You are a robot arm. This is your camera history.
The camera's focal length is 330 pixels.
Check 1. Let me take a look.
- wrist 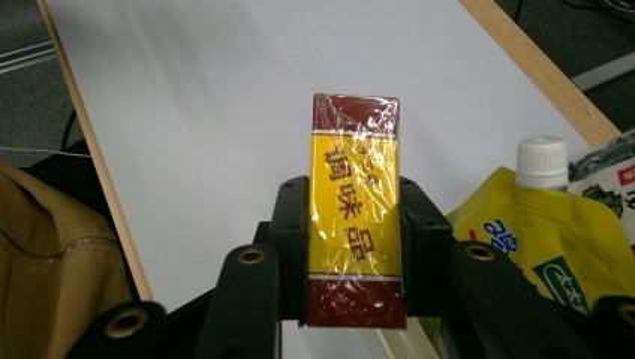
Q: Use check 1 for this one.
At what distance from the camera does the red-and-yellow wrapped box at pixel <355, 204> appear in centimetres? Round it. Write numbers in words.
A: Nine centimetres.
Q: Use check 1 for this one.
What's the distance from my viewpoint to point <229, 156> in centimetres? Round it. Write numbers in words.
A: Thirty-five centimetres.
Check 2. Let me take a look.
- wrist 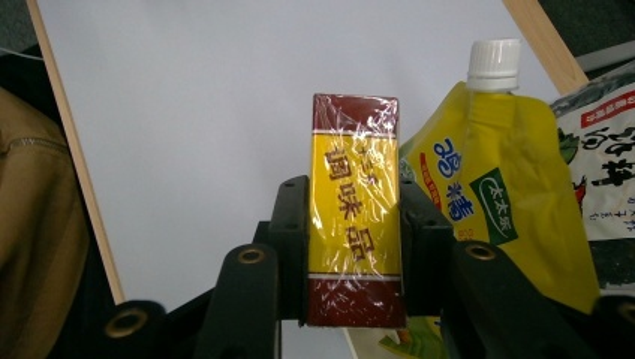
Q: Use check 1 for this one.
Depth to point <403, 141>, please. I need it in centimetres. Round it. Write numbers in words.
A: Thirty-eight centimetres.
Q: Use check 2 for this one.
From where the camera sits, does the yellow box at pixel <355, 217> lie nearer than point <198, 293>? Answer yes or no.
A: Yes.
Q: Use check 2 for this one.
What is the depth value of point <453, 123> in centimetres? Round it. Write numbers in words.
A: Eighteen centimetres.
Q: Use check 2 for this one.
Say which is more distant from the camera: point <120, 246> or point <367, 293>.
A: Point <120, 246>.
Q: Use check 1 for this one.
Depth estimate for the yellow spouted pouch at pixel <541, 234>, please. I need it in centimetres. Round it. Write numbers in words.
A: Sixteen centimetres.
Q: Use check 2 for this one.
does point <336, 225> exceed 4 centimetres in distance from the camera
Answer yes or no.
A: Yes.
